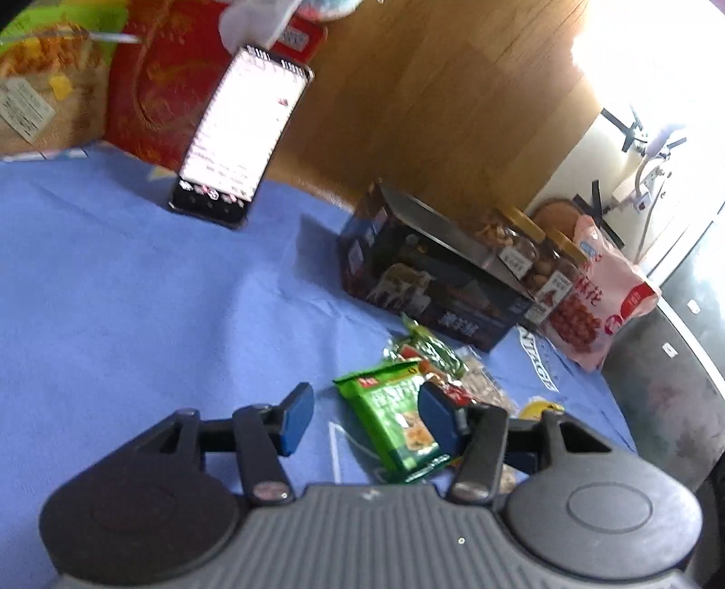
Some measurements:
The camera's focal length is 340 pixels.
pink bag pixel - [598, 295]
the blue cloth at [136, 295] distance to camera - 16.6 cm
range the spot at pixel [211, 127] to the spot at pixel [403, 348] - 24.7 cm
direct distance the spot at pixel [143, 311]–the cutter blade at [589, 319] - no cutter blade visible
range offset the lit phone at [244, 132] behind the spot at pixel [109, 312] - 9.7 cm
